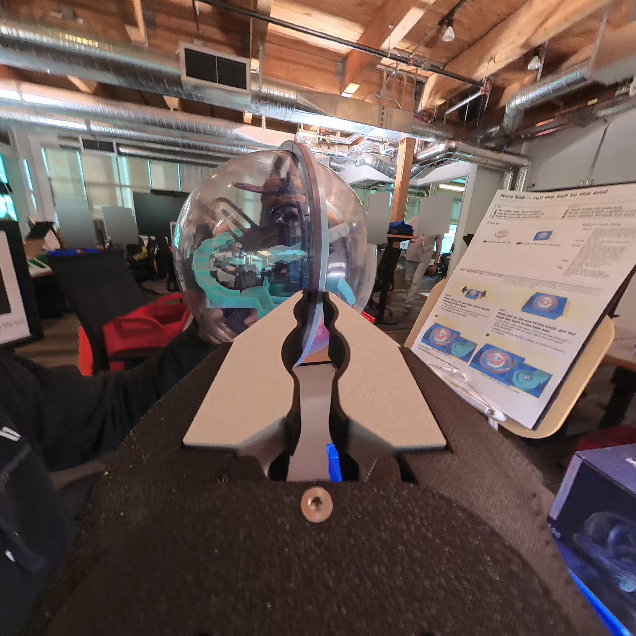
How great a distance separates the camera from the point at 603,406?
2.064 metres

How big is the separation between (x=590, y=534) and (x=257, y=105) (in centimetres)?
413.3

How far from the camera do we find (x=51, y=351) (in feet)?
8.180

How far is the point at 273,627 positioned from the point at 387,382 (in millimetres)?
56

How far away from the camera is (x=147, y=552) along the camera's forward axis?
0.044 m

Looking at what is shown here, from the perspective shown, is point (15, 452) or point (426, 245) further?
point (426, 245)

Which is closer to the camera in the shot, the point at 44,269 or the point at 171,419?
the point at 171,419

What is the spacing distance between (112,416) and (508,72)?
218.05 inches

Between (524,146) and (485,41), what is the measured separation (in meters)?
2.148

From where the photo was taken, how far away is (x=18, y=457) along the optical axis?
31.4 cm

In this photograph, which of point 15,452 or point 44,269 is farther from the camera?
point 44,269

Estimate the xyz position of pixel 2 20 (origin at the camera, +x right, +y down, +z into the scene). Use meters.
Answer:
(-2.760, -2.603, 2.336)

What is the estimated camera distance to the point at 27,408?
343 millimetres

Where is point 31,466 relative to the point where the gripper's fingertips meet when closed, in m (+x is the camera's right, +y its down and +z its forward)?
(-0.346, 0.194, 0.170)

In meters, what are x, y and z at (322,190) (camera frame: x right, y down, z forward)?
(0.002, -0.066, 0.139)

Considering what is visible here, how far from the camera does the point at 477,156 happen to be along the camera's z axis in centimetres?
399.5

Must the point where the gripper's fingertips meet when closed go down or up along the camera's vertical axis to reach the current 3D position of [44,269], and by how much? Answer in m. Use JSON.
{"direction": "up", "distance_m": 0.509}

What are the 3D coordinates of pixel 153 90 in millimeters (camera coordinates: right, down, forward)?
(-1810, -2502, 2931)

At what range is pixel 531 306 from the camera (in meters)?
0.481

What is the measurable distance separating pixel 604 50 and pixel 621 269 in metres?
3.399

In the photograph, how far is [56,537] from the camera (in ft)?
1.073

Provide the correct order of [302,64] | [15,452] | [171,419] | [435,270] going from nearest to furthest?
[171,419]
[15,452]
[302,64]
[435,270]

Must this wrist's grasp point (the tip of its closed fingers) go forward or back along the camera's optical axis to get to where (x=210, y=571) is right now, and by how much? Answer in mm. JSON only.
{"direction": "back", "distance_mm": 111}

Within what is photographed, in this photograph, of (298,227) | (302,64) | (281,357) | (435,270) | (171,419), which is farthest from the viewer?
(435,270)

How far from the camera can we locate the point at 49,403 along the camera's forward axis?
364 mm

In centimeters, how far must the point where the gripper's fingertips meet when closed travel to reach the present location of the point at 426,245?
437.5

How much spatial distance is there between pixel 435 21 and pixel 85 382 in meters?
4.449
